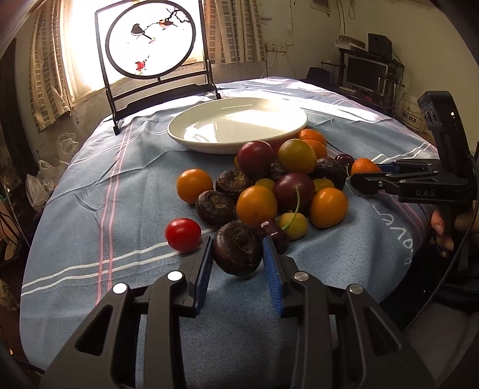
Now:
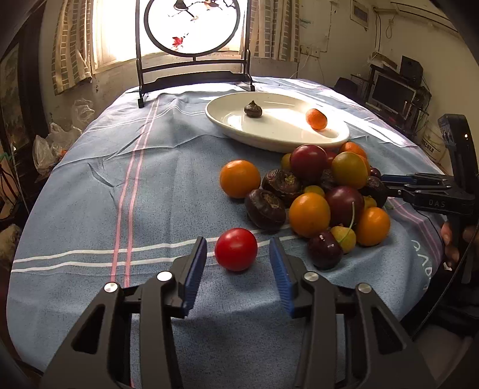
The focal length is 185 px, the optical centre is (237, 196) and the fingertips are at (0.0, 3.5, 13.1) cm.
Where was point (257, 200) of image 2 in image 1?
[204, 201]
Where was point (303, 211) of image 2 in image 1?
[245, 205]
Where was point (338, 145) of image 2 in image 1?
[293, 134]
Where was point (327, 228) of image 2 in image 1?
[276, 216]
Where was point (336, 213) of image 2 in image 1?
[283, 201]
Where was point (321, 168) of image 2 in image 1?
[268, 160]
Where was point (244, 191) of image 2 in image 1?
[196, 195]
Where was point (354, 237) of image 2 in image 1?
[304, 221]
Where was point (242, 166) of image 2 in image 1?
[194, 174]
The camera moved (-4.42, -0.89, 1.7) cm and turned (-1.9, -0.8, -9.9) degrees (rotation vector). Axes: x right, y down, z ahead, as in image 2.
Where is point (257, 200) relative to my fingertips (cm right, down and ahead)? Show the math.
In image 1: (204, 201)
Lens distortion: small
Corrected for the turn = (204, 201) rotated by (1.9, 0.8, 9.9) degrees = (207, 189)
Shift in x = 207 − 257 = -50 px
Pixels from centre = 207 − 237 = -30 px
Depth = (focal length × move right − pixels from centre × move ahead) / shift = (185 × (-4.42) − (-30) × 1.7) / (-50) = (-817.7 − (-51)) / (-50) = -766.7 / (-50) = 15.3 cm
Right of the camera = (x − centre x) × depth / focal length = (257 − 237) × 15.3 / 185 = 1.7 cm
Down from the camera = (y − centre y) × depth / focal length = (200 − 196) × 15.3 / 185 = 0.3 cm
From the fingertips = (right, down, depth) − fingertips = (1.7, 0.3, 15.3) − (0.0, 3.5, 13.1) = (1.7, -3.2, 2.2) cm
If I closed now, would that point be between the fingertips? no
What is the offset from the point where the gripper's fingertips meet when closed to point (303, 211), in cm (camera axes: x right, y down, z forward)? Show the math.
In image 1: (245, 205)
Lens distortion: small
Corrected for the turn = (245, 205) rotated by (1.9, 0.8, 9.9) degrees = (246, 200)
Shift in x = 246 − 303 = -57 px
Pixels from centre = 246 − 237 = 9 px
Depth = (focal length × move right − pixels from centre × move ahead) / shift = (185 × (-4.42) − 9 × 1.7) / (-57) = (-817.7 − 15.3) / (-57) = -833 / (-57) = 14.6 cm
Right of the camera ≈ 5.4 cm
Down from the camera ≈ 1.3 cm
From the fingertips = (right, down, depth) − fingertips = (5.4, 1.3, 14.6) − (0.0, 3.5, 13.1) = (5.4, -2.2, 1.5) cm
If I closed now, would that point be between the fingertips? no
